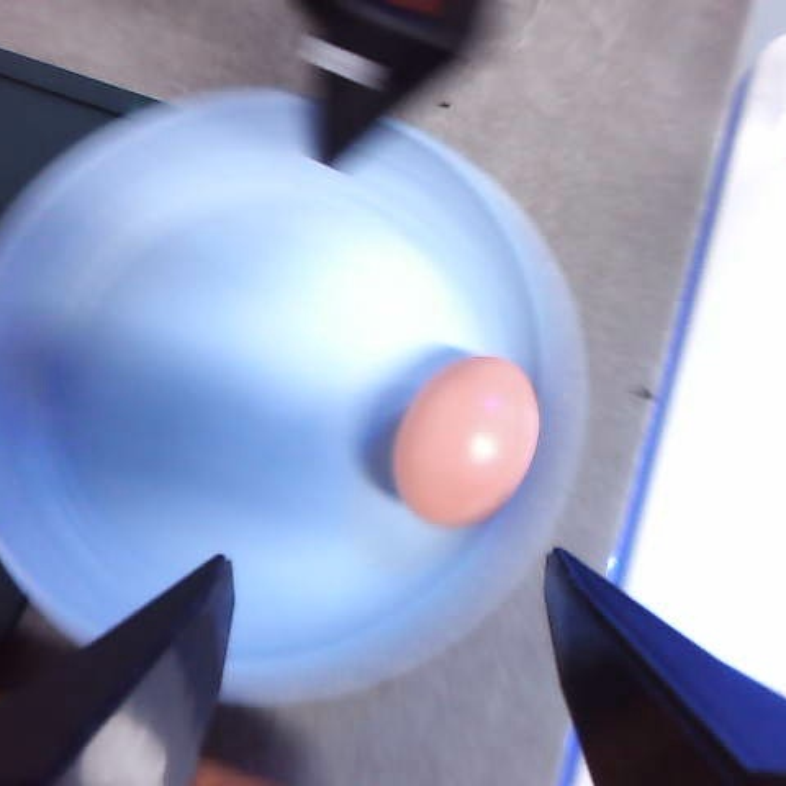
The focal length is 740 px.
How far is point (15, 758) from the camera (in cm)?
7.0
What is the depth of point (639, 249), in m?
0.34
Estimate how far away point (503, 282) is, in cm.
26.1
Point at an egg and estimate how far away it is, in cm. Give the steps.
Pixel: (469, 429)
Opposite edges: (401, 418), (531, 462)
Size in the image = √((531 − 401)² + (462 − 418)²) = 137 px
Physical size ≈ 4.5 cm
Depth = focal length × physical size / size in the image = 740 × 4.5 / 137 = 24.3 cm
